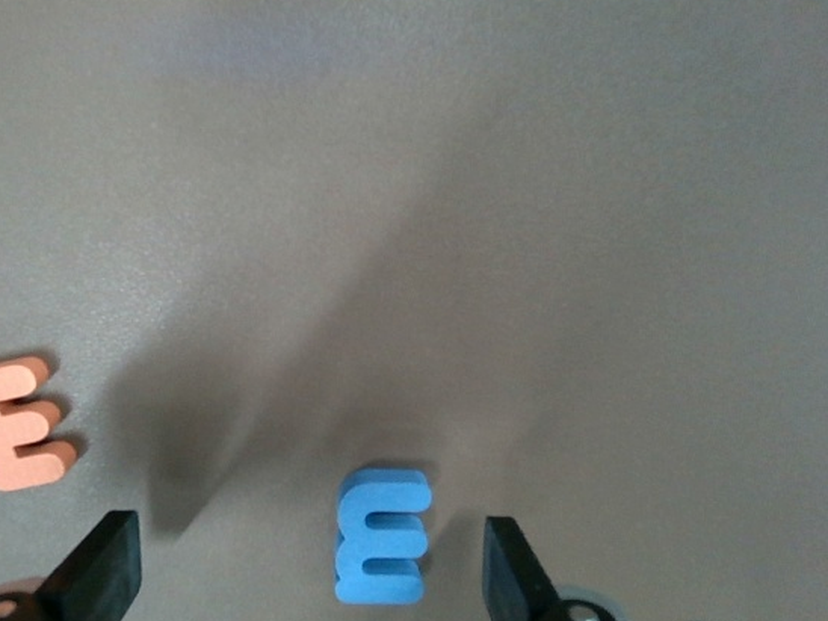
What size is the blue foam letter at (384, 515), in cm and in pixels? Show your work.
Real span ≈ 3.8 cm
Endpoints: (379, 603), (387, 468)
Span in pixels = √((387 - 379)² + (603 - 468)²) = 135 px
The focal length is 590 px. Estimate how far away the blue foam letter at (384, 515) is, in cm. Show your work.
Distance from the camera = focal length × real span / span in pixels = 590 × 3.8 / 135 = 16.6 cm
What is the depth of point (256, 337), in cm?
14.7
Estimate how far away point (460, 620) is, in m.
0.17
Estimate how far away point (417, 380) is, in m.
0.15
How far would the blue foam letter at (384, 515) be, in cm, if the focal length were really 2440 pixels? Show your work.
Distance from the camera = focal length × real span / span in pixels = 2440 × 3.8 / 135 = 68.7 cm
